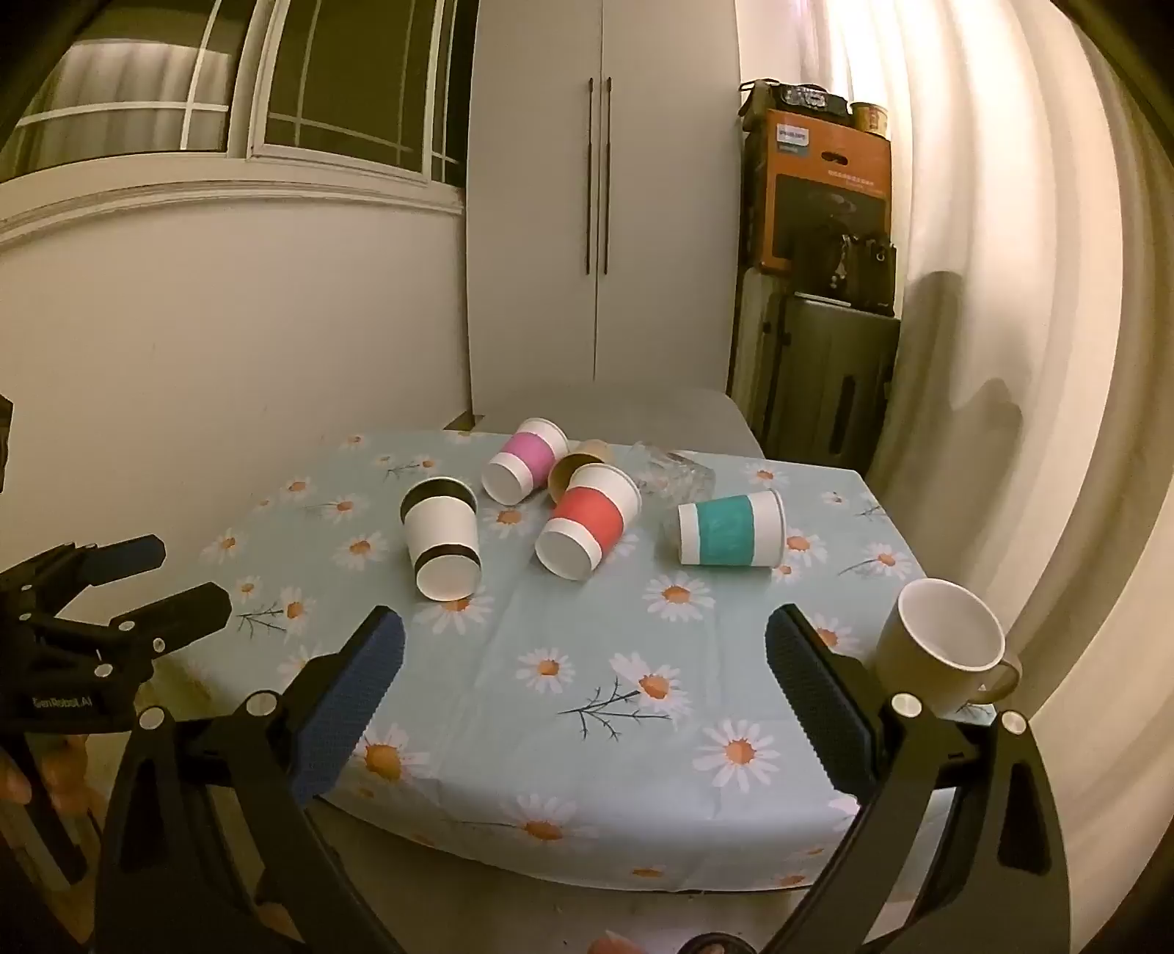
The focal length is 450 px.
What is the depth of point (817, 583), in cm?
37.4
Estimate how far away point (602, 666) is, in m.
0.301
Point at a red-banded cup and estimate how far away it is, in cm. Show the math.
Position in the image: (596, 508)
Endpoints: (560, 575), (619, 470)
Span in the image = √((619 − 560)² + (575 − 470)²) = 120 px
True span ≈ 11.0 cm
Distance = focal length × true span / span in the image = 450 × 11.0 / 120 = 41.2 cm
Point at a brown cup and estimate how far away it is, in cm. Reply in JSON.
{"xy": [593, 452], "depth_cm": 46.3}
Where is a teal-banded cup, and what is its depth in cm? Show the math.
Position in the image: (731, 531)
Endpoints: (726, 498), (736, 565)
Span in the image = √((736 − 726)² + (565 − 498)²) = 68 px
True span ≈ 5.9 cm
Distance = focal length × true span / span in the image = 450 × 5.9 / 68 = 39.0 cm
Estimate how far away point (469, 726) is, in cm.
25.1
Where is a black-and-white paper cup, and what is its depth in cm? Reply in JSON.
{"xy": [438, 511], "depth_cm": 36.2}
